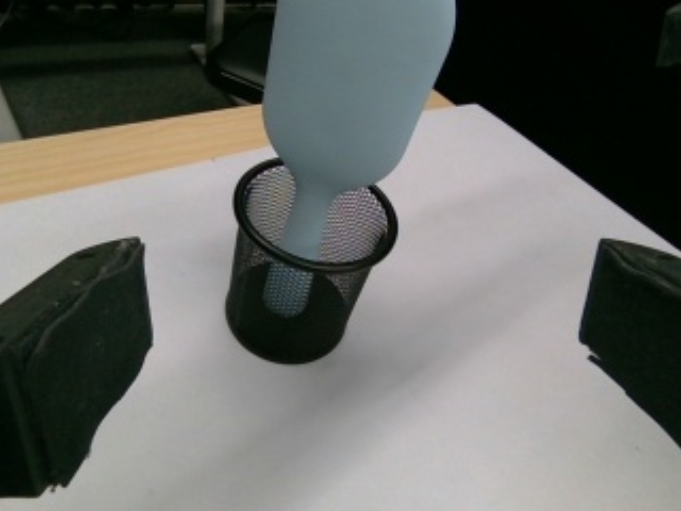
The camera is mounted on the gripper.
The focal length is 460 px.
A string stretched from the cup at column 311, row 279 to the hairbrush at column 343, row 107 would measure 3.3in.
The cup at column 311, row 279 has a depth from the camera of 9.1in.
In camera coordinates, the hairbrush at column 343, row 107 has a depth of 7.8in.
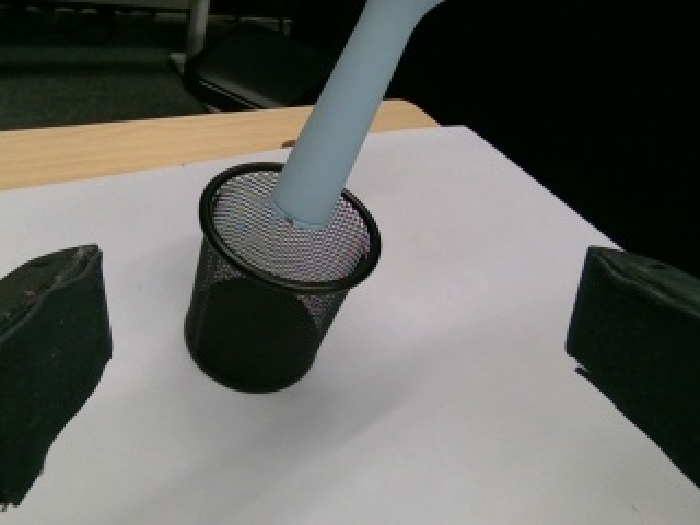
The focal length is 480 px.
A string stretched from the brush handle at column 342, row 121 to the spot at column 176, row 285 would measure 6.5in.
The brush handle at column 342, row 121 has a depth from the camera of 7.6in.
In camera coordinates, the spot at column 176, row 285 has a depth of 11.7in.
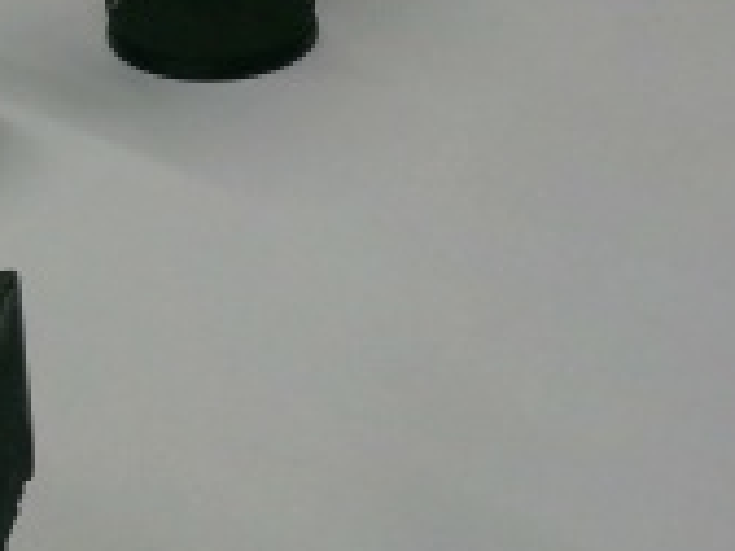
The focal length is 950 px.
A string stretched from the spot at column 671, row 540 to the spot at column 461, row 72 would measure 8.1in.
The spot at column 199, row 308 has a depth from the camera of 9.9in.
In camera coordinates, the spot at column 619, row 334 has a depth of 10.0in.
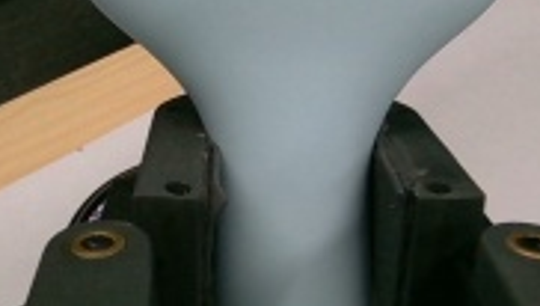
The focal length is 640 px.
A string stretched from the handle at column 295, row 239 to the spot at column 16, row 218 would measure 12.3in.
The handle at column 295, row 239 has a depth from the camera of 3.3in.
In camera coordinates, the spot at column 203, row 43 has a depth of 3.2in.
